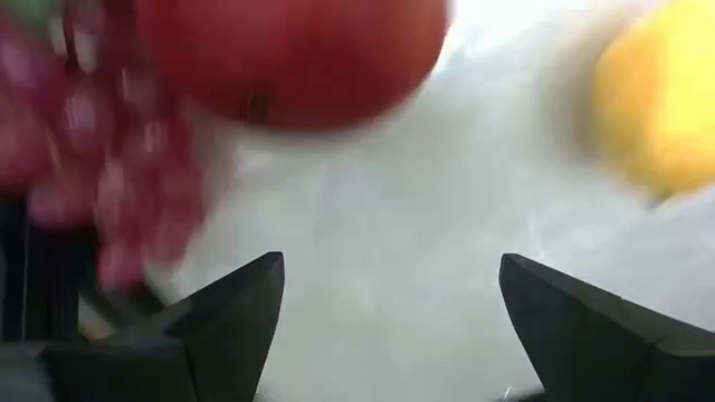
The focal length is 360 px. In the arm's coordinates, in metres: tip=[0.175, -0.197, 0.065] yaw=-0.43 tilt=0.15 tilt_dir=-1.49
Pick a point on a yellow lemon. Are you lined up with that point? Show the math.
Yellow lemon: at (659, 101)
Going straight down, the gripper lands at: (368, 165)
Offset right in the picture ≈ 0.104 m
Offset up in the picture ≈ 0.039 m
Picture right, in the arm's axes = (cos(yaw), sin(yaw)) = (cos(-0.43), sin(-0.43)) = (0.909, -0.417)
Picture up, in the arm's axes = (-sin(yaw), cos(yaw)) = (0.417, 0.909)
Move = offset right × picture right + offset up × picture up = 0.104 × (0.909, -0.417) + 0.039 × (0.417, 0.909) = (0.111, -0.008) m
Target = tip + move = (0.175, -0.197) + (0.111, -0.008) = (0.286, -0.205) m
Distance to move = √(0.111² + (-0.008)²) = 0.111 m
Lined up (within 0.02 m)? 0.111 ≥ 0.02, so no
